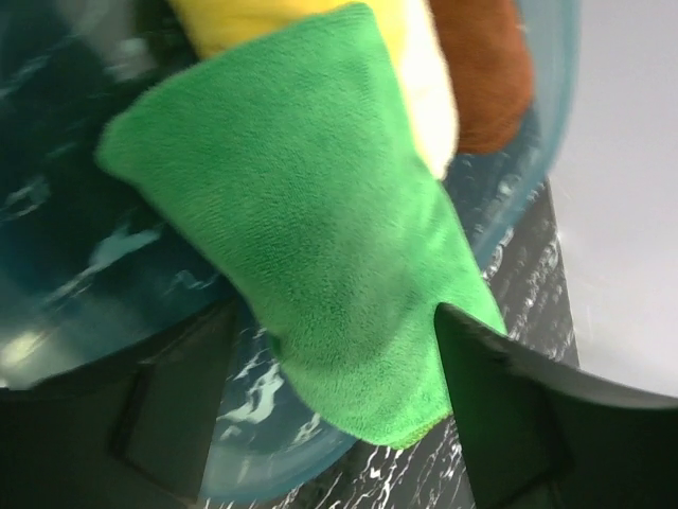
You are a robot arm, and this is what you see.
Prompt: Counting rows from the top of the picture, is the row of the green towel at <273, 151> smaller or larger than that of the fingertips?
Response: smaller

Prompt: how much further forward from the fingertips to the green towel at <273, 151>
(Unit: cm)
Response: ~2.3 centimeters

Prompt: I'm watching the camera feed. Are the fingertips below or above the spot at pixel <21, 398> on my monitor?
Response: above

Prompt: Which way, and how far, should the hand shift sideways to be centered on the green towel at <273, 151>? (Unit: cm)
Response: left by 1.8 centimeters

